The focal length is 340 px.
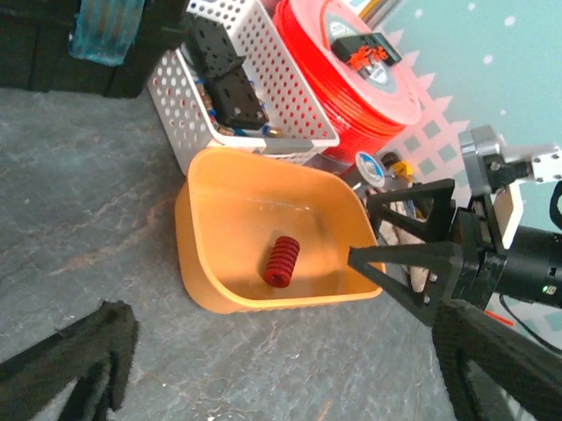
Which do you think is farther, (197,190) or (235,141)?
(197,190)

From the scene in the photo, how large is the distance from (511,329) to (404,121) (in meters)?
0.532

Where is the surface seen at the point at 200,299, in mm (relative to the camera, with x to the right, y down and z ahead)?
(-76, 76, 303)

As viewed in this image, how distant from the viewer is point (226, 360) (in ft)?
1.024

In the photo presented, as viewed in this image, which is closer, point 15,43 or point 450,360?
point 450,360

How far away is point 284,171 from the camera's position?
16.07 inches

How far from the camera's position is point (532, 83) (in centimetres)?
58.5

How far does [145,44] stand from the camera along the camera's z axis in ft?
1.075

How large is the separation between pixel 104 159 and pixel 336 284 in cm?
30.4

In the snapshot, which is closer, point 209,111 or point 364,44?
point 209,111

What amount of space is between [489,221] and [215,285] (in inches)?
8.38

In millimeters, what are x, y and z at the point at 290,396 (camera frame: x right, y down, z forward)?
(4, 177, 331)

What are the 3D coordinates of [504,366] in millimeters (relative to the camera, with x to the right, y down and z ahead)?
(47, 32, 72)

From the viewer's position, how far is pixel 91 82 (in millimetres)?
353

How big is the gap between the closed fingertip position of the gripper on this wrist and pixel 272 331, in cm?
27.6

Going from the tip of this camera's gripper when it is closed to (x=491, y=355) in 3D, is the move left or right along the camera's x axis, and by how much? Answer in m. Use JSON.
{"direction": "right", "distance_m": 0.045}

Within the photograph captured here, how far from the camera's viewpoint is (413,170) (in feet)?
2.451

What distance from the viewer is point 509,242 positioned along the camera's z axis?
24.1 cm

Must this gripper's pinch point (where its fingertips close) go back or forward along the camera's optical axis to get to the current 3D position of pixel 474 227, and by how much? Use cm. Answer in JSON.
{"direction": "forward", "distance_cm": 15.5}

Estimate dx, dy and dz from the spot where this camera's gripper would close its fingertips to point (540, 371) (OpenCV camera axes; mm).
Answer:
(46, -5, -33)

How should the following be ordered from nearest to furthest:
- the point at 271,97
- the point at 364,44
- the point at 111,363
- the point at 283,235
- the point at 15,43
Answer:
the point at 111,363 → the point at 15,43 → the point at 283,235 → the point at 271,97 → the point at 364,44

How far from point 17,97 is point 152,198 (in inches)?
6.00

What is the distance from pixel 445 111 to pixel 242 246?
1.757 feet

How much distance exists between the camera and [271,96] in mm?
529

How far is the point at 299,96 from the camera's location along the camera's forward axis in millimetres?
494

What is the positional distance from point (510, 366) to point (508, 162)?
0.695 ft

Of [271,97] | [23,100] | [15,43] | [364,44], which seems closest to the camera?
[15,43]
